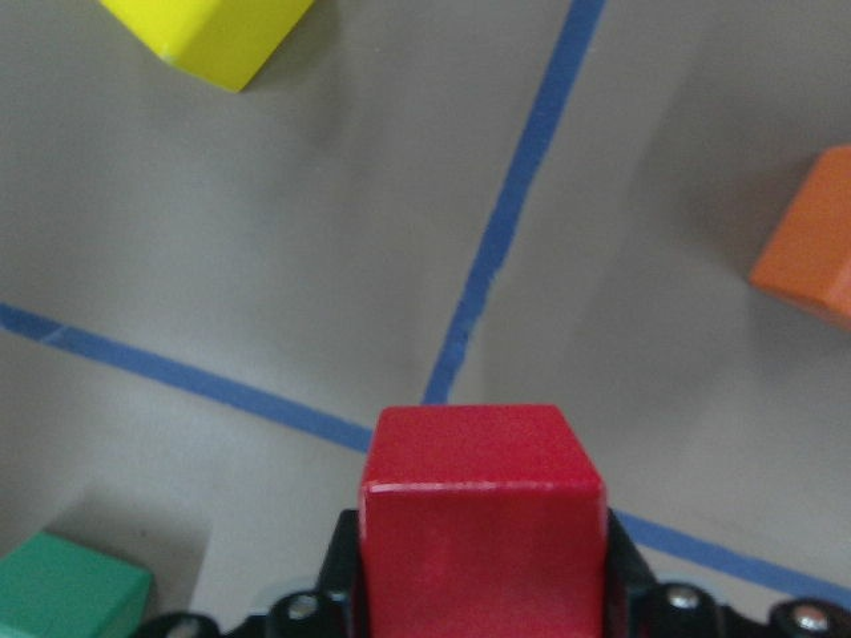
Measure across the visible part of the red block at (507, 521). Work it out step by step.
Real size ≈ 5.1 cm
Edge pixels: (359, 521), (607, 521)
Size in pixels = 607 − 359 = 248 px
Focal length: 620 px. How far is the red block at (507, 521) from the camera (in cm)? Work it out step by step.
Depth = focal length × real size / size in pixels = 620 × 5.1 / 248 = 12.8 cm
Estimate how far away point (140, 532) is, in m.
0.26
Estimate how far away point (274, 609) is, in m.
0.11
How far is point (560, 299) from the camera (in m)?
0.23
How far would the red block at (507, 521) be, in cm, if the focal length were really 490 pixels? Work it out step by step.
Depth = focal length × real size / size in pixels = 490 × 5.1 / 248 = 10.1 cm
